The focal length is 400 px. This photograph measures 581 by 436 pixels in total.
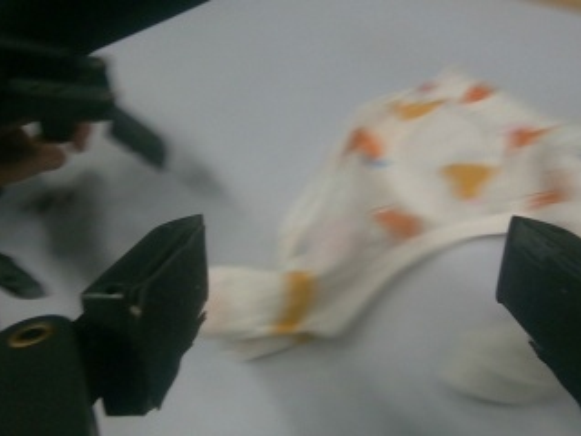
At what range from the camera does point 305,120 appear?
0.31 meters

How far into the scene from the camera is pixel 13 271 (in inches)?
7.00

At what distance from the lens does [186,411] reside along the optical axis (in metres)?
0.19

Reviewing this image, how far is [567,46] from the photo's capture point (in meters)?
0.31

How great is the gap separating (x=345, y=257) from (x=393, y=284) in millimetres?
29

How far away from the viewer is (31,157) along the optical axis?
0.860 feet

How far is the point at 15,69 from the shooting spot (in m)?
0.22

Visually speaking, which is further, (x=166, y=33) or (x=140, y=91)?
(x=166, y=33)

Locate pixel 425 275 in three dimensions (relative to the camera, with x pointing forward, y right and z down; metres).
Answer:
(0.205, 0.072, 0.030)

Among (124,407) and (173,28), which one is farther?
(173,28)

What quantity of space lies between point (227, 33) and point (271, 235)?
29.5 cm

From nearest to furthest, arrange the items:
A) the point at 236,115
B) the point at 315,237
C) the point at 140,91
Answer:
the point at 315,237, the point at 236,115, the point at 140,91

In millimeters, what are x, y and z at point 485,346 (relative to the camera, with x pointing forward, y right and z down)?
(176, 90, 59)

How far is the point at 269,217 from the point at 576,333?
19.6 cm

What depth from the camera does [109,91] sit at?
0.23m

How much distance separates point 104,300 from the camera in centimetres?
6.4

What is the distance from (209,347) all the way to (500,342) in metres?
0.14

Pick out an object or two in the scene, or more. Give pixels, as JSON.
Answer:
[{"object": "rolled band", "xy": [293, 302]}]
